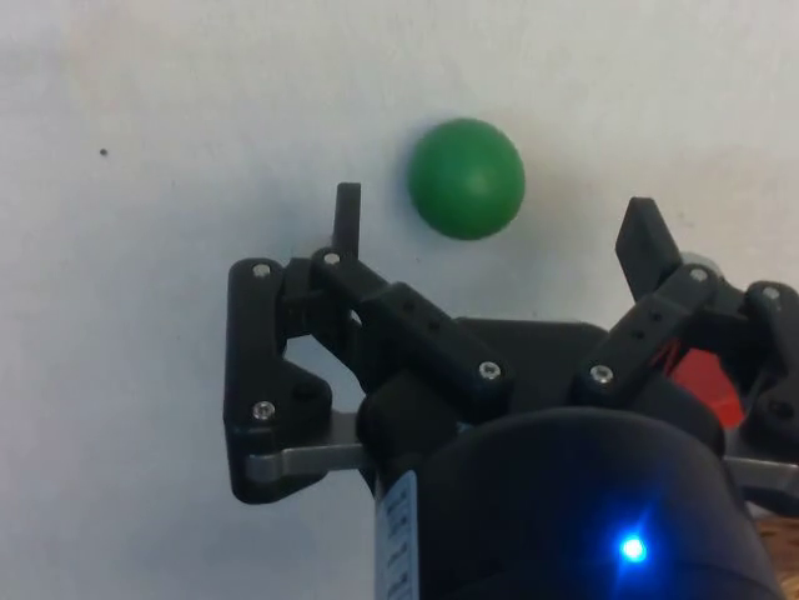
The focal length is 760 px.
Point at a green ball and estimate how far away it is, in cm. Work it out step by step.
Position in the image: (468, 176)
Opposite edges: (438, 124), (493, 234)
Size in pixels = sqrt((493 - 438)^2 + (234 - 124)^2) = 123 px
Physical size ≈ 4.4 cm
Distance = focal length * physical size / size in pixels = 760 * 4.4 / 123 = 27.2 cm
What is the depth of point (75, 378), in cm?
35.0
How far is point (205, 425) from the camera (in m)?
0.363
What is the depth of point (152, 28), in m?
0.274
